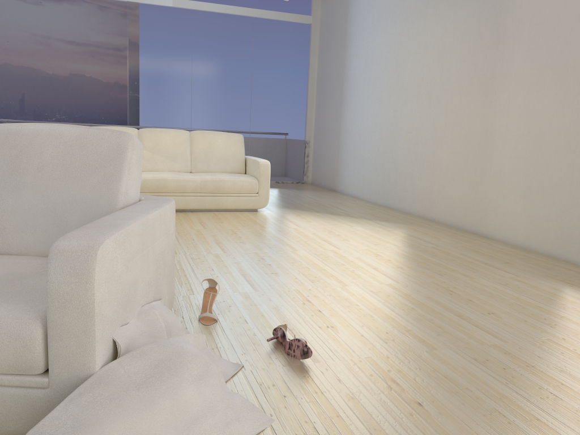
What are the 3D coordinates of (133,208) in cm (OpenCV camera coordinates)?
(-55, -3, 177)

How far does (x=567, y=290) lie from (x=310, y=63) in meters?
6.54

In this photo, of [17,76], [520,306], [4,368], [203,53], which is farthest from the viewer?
[17,76]

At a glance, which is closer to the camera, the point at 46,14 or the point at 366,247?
the point at 366,247

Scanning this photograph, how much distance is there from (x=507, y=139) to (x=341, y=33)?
4.12 m

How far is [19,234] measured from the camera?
1.80 m

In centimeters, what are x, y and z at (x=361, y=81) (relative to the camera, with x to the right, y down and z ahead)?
(101, -192, 710)

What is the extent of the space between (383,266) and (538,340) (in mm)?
1294

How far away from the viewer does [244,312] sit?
7.97 ft

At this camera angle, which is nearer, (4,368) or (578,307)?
(4,368)

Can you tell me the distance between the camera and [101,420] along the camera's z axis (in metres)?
1.17

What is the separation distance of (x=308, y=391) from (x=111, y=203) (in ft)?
3.15

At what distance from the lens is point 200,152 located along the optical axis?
5.81 m

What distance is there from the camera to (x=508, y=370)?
1.94 meters

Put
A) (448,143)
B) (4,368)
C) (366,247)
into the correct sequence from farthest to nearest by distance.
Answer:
(448,143) → (366,247) → (4,368)

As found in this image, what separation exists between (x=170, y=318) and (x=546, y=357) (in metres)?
1.53

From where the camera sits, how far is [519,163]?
4.30m

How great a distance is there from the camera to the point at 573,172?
149 inches

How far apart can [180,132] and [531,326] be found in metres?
4.43

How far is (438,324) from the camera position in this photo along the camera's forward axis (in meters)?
2.39

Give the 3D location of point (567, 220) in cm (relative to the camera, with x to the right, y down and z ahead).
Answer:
(212, 2, 384)

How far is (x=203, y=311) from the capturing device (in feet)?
7.79

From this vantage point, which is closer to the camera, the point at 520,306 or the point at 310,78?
the point at 520,306
